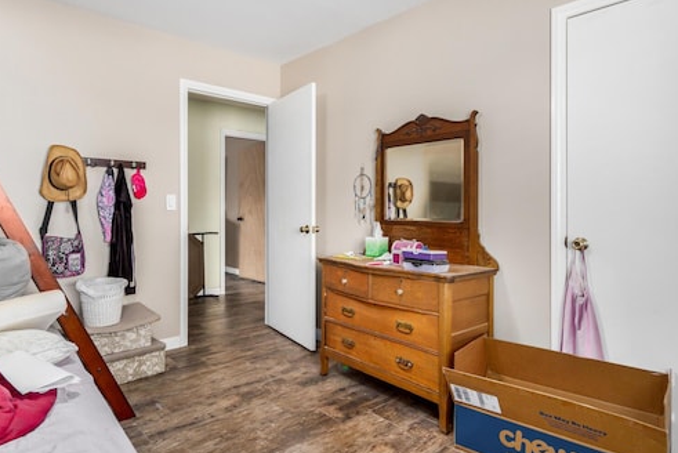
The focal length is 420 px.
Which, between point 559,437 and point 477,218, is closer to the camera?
point 559,437

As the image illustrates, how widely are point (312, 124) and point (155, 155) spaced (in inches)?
48.8

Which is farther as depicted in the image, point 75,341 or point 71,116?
point 71,116

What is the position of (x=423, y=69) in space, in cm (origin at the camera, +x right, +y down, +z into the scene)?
(56, -105, 279)

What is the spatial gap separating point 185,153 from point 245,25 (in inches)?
43.5

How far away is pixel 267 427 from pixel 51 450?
128cm

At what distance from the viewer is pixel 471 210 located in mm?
2524

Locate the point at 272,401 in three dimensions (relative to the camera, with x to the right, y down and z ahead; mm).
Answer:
(-386, 1000, 2467)

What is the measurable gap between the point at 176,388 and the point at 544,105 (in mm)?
2670

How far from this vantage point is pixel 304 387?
2.67 meters

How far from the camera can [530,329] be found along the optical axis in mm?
2351

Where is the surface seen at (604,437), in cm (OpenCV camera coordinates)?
(98, 78, 165)

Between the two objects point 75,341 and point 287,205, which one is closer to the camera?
point 75,341

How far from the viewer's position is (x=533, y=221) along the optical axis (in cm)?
230

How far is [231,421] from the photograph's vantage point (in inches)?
87.6

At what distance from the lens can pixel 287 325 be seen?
11.7 ft

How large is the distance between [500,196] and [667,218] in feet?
2.45

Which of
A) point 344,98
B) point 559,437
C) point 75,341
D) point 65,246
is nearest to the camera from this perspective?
point 559,437

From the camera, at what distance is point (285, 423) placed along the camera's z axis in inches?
87.6

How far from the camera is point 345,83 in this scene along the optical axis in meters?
3.35

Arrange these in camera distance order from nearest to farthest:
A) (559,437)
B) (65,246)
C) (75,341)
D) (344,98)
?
(559,437), (75,341), (65,246), (344,98)

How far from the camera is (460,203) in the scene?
258 centimetres

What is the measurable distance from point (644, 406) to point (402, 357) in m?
1.08
